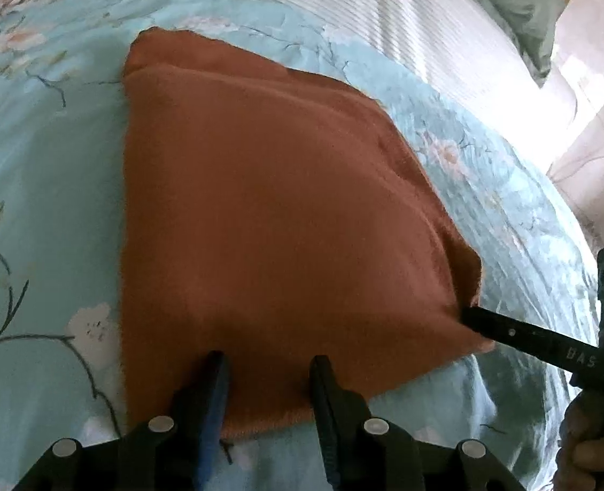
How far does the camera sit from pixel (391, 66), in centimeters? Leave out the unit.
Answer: 54.2
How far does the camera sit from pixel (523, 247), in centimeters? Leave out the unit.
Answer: 35.6
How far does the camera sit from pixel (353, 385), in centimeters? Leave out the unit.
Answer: 13.0
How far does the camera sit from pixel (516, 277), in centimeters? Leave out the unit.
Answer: 29.6
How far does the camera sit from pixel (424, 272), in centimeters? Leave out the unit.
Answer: 19.4
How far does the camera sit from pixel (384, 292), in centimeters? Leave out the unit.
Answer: 16.1
